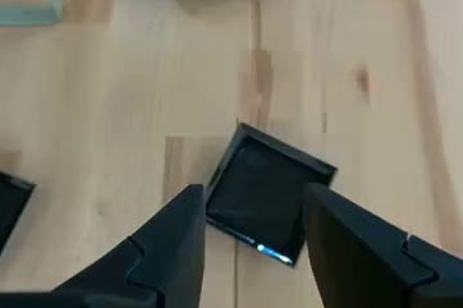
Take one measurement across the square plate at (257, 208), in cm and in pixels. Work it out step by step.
True span ~ 6.2 cm
Edges: (243, 242), (290, 145)
Span in the image = sqrt((290 - 243)**2 + (242 - 145)**2) = 108 px
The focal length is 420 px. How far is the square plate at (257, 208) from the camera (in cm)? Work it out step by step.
Distance from the camera = focal length * true span / span in the image = 420 * 6.2 / 108 = 24.1 cm
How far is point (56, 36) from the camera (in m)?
0.28
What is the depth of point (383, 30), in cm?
28.9
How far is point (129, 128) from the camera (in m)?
0.26
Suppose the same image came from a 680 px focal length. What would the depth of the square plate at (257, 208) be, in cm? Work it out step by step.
Distance from the camera = focal length * true span / span in the image = 680 * 6.2 / 108 = 39.0 cm
